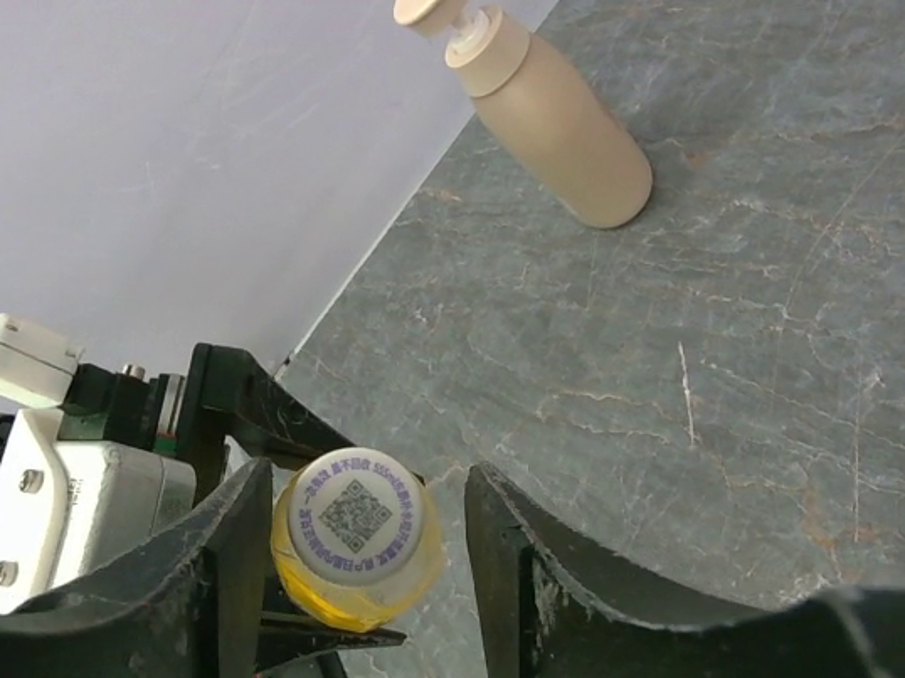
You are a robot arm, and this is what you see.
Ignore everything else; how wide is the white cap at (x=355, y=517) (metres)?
It measures about 0.029 m.
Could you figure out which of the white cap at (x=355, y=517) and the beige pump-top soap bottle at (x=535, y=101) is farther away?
The beige pump-top soap bottle is further away.
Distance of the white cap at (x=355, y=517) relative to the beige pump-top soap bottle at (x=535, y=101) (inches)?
The distance is about 13.0 in.
